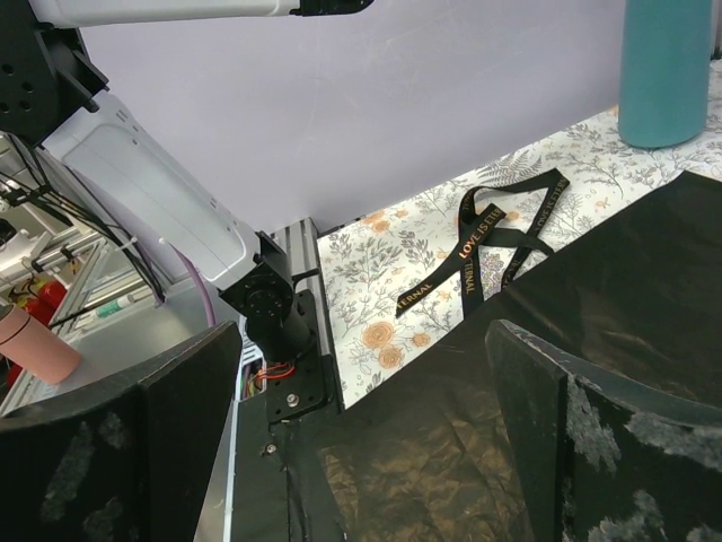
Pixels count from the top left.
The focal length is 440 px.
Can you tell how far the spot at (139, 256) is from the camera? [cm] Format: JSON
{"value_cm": 75}

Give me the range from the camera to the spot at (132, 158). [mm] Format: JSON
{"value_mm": 358}

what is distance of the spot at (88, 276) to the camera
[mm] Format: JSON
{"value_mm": 991}

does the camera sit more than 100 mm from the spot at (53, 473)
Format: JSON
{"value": false}

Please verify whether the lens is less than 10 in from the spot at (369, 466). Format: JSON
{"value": false}

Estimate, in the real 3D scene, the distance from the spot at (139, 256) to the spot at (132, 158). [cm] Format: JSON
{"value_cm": 44}

